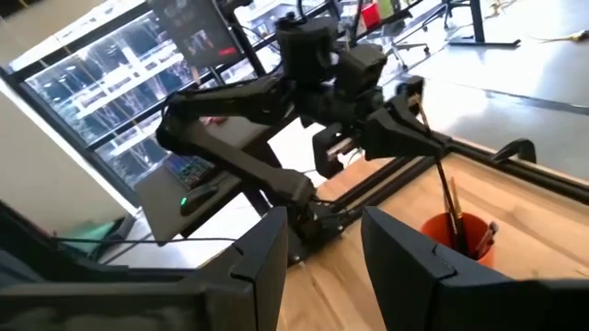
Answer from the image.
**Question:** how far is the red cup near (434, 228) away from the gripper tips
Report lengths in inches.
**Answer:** 13.6 in

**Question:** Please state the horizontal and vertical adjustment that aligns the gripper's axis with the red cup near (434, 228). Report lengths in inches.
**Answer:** right 6.7 in, down 6.5 in

